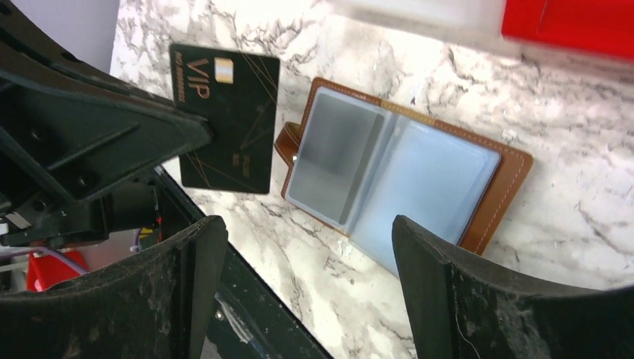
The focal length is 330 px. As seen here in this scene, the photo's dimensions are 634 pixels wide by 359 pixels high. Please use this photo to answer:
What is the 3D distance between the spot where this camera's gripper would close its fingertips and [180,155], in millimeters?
83

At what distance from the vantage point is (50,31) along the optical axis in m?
0.488

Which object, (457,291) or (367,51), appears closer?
(457,291)

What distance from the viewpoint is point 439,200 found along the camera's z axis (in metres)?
0.193

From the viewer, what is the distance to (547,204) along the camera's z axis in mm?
170

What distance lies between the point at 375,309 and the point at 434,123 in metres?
0.140

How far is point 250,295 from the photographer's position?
1.098 feet

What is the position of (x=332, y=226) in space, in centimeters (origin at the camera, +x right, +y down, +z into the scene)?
(1.0, 3.4, 25.0)

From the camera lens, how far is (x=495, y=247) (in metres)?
0.187

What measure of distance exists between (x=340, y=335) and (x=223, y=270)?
16.0 cm

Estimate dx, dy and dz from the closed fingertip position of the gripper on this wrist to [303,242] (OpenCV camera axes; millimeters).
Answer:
(-8, 34, 133)

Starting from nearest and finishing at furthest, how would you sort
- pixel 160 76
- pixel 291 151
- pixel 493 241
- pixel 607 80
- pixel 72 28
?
pixel 607 80 → pixel 493 241 → pixel 291 151 → pixel 160 76 → pixel 72 28

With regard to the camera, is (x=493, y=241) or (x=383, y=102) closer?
(x=493, y=241)

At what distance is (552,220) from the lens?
16.9 centimetres

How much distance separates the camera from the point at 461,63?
0.192 metres

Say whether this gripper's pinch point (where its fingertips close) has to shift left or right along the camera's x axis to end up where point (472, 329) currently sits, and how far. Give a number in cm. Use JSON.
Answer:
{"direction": "right", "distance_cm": 3.9}

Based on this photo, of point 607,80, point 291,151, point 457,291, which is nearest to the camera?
point 457,291

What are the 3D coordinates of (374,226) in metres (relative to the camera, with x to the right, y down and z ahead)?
(0.039, 0.031, 0.224)

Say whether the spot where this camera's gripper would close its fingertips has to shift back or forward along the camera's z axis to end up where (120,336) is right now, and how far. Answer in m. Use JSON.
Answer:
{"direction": "back", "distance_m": 0.078}

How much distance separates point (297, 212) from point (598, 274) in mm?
202

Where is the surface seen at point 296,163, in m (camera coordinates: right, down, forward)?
(-0.018, -0.014, 0.255)

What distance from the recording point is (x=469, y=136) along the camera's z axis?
184mm

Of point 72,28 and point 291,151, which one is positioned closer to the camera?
point 291,151

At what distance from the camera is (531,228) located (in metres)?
0.175

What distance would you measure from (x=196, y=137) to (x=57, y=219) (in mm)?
259

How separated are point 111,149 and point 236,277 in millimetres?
215

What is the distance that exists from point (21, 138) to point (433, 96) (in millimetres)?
221
